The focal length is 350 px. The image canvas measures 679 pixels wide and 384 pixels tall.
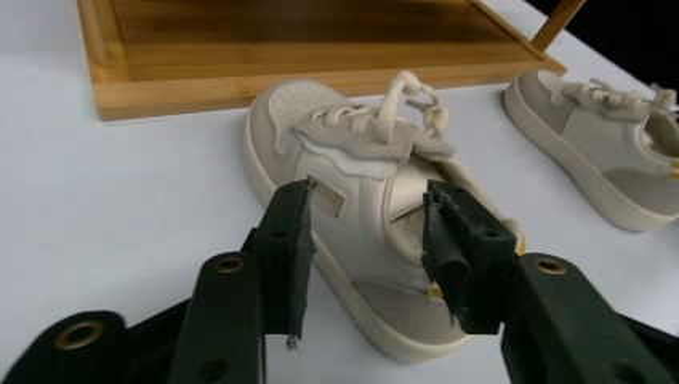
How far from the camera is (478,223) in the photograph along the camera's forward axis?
0.266 ft

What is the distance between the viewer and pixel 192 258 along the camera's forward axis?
0.510 feet

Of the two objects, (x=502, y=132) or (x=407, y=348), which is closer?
(x=407, y=348)

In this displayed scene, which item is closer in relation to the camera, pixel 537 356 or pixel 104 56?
pixel 537 356

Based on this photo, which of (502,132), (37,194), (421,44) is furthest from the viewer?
(421,44)

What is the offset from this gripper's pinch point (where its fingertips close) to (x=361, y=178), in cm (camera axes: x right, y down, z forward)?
(-0.1, -1.3, 2.5)

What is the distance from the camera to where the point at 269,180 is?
171mm

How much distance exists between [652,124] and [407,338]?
27.6cm

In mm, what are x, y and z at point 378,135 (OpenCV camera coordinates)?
(16, -23, 141)

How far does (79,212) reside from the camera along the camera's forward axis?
0.504 ft

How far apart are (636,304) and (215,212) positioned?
0.258 metres

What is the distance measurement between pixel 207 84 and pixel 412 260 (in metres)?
0.174

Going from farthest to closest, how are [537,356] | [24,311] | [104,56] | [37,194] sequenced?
1. [104,56]
2. [37,194]
3. [24,311]
4. [537,356]

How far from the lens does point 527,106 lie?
11.73 inches

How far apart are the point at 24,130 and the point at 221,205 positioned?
10.3 centimetres

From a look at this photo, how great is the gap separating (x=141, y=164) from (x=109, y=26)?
0.376 ft

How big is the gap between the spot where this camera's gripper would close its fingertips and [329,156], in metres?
0.043

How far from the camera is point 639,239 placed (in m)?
0.259

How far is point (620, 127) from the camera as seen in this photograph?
24.4 centimetres

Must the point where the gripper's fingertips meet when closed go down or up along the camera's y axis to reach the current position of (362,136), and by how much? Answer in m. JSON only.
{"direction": "up", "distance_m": 0.031}

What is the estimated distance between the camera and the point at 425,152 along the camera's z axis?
0.139 m

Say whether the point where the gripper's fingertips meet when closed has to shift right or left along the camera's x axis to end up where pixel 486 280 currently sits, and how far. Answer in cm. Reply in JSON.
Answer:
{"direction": "right", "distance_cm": 2.3}

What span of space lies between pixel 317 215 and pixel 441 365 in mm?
90

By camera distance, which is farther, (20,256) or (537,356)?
(20,256)

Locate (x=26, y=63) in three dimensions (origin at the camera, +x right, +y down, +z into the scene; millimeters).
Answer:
(-178, -73, 196)

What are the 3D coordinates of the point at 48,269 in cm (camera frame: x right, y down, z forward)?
(-11.5, 3.1, 13.6)

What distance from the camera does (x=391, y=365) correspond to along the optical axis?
151 millimetres
